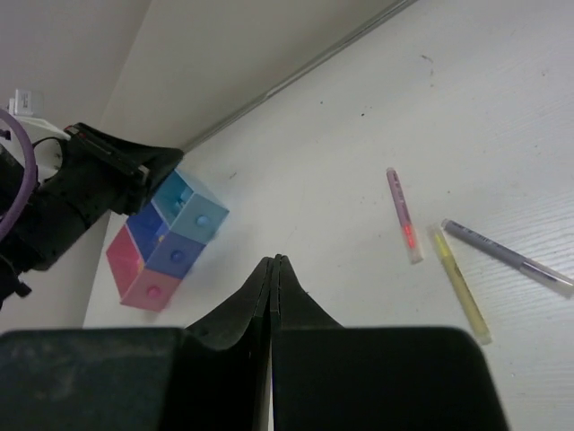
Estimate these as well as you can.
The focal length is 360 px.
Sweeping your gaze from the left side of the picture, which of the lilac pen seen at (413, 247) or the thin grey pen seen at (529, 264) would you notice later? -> the thin grey pen
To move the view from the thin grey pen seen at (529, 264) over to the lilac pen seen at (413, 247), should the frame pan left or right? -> left
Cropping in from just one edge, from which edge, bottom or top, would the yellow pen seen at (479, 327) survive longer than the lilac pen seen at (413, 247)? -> top
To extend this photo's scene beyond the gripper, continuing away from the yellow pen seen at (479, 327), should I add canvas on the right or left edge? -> left
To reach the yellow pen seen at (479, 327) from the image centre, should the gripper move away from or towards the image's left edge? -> away from
